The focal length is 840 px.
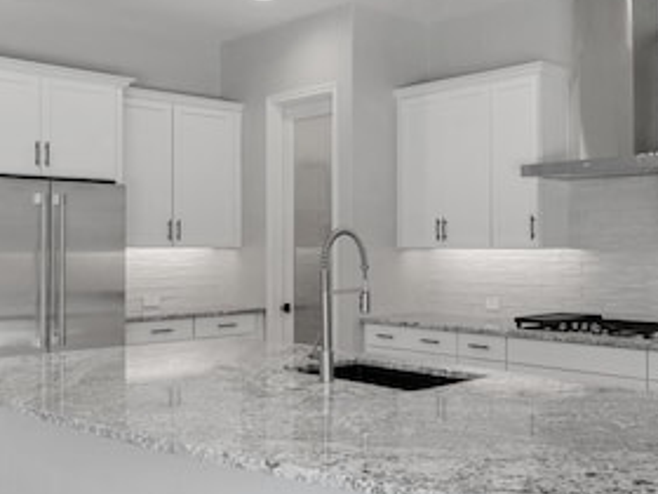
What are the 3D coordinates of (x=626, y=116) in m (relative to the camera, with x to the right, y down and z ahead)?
(1.55, -0.69, 4.22)

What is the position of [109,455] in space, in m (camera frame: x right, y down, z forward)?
(-0.68, 0.66, 2.86)

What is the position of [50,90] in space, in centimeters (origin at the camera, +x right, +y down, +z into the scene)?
(-160, -93, 536)

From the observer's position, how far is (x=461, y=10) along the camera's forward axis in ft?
17.7

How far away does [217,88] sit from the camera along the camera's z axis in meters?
6.64

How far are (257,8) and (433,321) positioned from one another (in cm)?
234

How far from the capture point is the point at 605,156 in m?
4.30

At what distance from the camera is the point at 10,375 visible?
2978 millimetres

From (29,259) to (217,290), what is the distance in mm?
1571

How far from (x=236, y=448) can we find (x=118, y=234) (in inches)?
150

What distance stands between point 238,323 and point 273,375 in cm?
330

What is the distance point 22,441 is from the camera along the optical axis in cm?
347

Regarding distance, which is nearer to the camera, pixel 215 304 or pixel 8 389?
pixel 8 389

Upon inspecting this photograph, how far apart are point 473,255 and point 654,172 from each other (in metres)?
1.39

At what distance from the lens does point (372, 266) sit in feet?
17.7

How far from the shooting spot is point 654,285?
4.35m

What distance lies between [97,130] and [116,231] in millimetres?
640

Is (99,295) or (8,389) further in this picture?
(99,295)

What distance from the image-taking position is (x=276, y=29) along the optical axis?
607 cm

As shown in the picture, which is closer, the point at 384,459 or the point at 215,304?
the point at 384,459

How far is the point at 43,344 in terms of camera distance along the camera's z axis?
514cm

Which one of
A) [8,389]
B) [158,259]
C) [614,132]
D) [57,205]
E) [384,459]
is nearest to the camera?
[384,459]

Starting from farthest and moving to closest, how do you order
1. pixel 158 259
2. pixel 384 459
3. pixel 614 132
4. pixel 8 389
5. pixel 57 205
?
pixel 158 259 → pixel 57 205 → pixel 614 132 → pixel 8 389 → pixel 384 459
